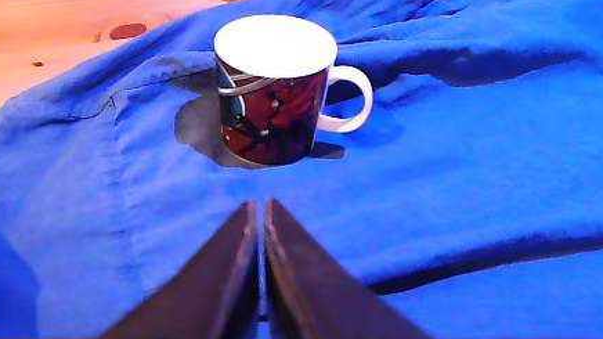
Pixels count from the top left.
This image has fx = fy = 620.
> Could you tell me the width of the mug?
1. 0.17 metres
2. 0.10 metres
3. 0.30 metres
4. 0.06 metres
2. 0.10 metres
> What's the distance from my viewpoint to the blue cloth?
1. 0.40 metres
2. 0.26 metres
1. 0.40 metres
